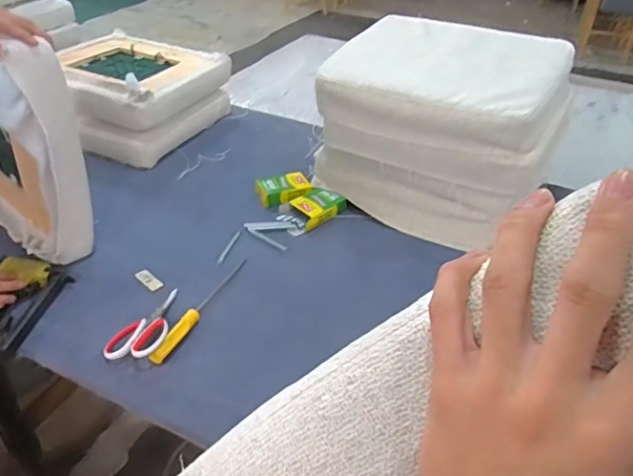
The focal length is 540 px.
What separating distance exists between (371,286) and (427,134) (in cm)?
31.9

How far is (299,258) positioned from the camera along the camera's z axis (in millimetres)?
1112

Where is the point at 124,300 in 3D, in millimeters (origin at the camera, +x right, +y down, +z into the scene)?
(-353, 115, 986)

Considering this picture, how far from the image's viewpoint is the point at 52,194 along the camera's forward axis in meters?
0.953

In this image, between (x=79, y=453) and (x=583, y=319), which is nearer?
(x=583, y=319)

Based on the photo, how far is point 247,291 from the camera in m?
1.033

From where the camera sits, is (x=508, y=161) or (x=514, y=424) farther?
(x=508, y=161)

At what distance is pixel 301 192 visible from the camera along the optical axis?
4.191 ft

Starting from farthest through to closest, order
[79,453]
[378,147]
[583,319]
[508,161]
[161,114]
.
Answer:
1. [79,453]
2. [161,114]
3. [378,147]
4. [508,161]
5. [583,319]

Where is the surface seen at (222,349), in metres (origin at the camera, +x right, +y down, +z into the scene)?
(-0.163, 0.193, 0.930)

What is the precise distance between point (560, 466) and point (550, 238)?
94 mm

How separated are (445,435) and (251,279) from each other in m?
0.844

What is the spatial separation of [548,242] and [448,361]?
0.069m

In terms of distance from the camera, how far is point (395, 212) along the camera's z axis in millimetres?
1240

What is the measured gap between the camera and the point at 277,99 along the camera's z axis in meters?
2.266

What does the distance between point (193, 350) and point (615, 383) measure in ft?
2.600

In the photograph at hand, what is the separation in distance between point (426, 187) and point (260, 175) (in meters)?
0.461

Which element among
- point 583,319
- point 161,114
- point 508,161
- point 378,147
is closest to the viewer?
point 583,319

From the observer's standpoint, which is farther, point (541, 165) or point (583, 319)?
point (541, 165)

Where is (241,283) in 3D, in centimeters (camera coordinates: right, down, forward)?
(-14.7, 8.9, 105.2)

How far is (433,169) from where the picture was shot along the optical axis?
1.084 metres

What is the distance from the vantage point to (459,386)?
0.234 metres

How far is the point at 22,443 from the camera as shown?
56.95 inches
